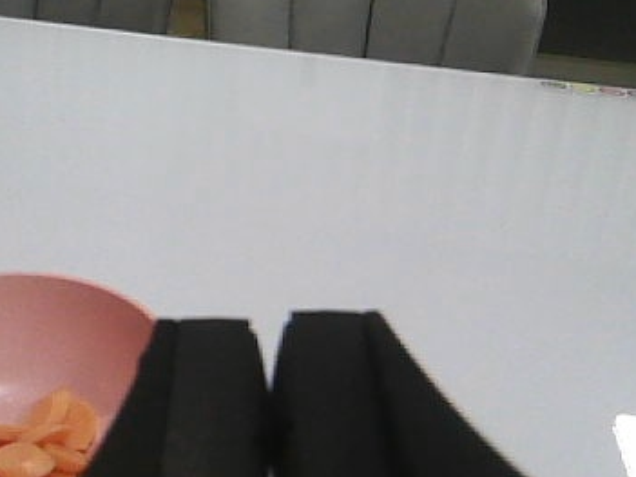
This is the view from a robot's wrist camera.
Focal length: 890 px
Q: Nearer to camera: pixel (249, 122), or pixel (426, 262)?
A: Pixel (426, 262)
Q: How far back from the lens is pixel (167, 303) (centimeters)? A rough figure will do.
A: 48 cm
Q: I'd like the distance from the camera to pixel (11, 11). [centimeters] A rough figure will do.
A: 134 cm
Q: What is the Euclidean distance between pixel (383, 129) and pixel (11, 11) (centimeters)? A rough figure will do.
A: 85 cm
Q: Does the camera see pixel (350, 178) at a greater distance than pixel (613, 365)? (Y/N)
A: Y
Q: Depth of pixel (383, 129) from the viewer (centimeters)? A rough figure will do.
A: 74 cm
